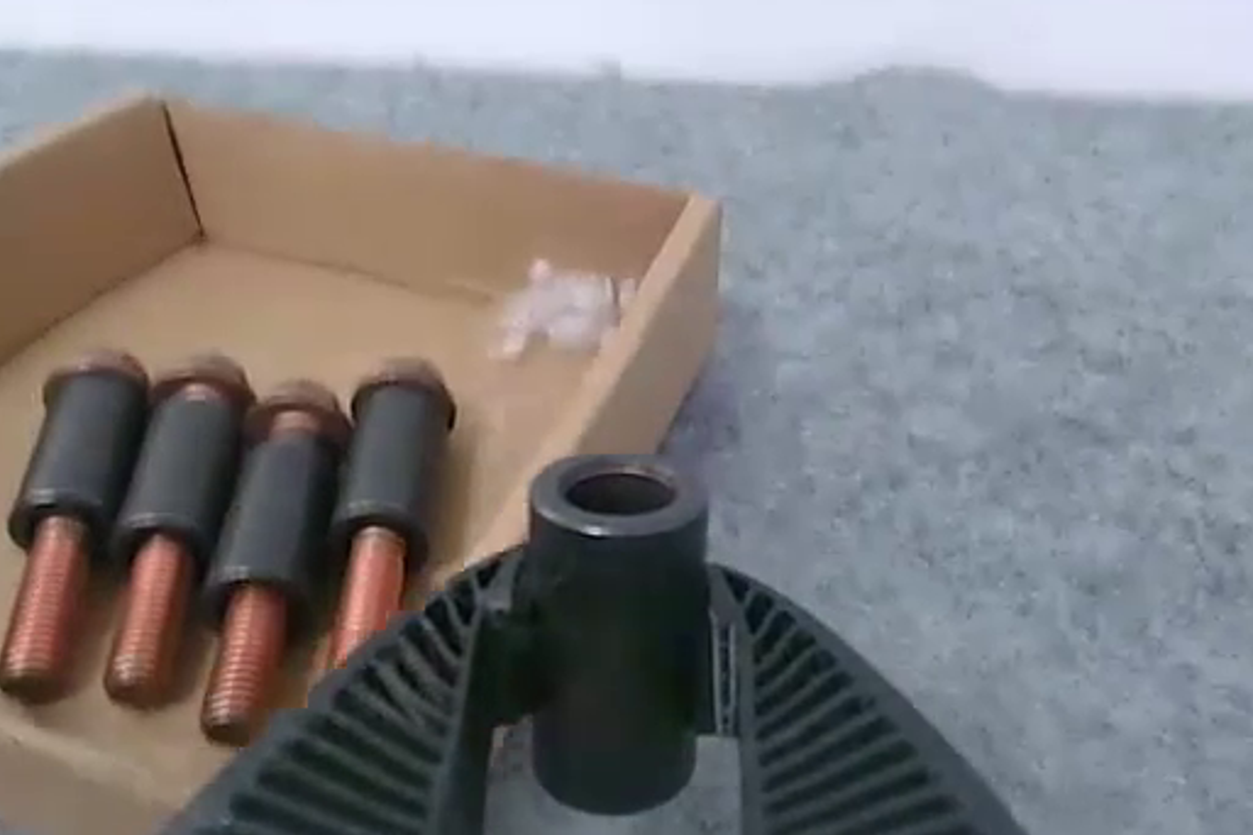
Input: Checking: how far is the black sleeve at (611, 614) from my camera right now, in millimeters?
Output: 106 mm
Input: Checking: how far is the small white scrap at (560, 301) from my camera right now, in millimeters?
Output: 255 mm
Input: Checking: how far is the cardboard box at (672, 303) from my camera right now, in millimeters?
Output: 215 mm
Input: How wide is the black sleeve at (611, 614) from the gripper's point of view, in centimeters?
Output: 1.8 cm
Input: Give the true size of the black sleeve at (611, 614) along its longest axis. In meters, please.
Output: 0.037 m
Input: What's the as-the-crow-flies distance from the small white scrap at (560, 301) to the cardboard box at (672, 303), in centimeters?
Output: 4.8 cm
